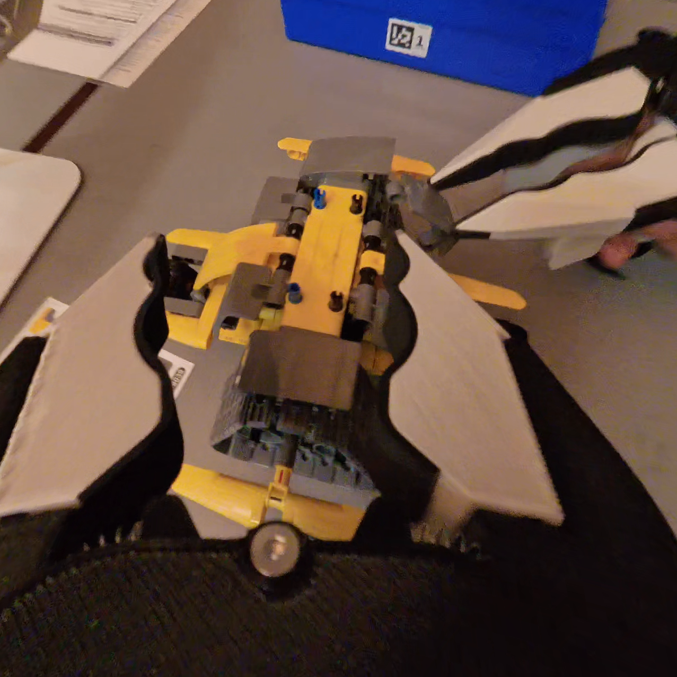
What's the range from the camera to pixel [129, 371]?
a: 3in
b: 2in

a

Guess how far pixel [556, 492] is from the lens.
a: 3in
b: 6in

a

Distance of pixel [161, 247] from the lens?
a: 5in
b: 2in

a

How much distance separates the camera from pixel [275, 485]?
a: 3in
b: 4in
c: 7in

c

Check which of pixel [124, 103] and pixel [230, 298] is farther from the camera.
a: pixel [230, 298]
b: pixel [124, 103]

b

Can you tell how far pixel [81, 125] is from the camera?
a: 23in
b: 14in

b

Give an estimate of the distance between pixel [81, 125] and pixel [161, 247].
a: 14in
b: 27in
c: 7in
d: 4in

a

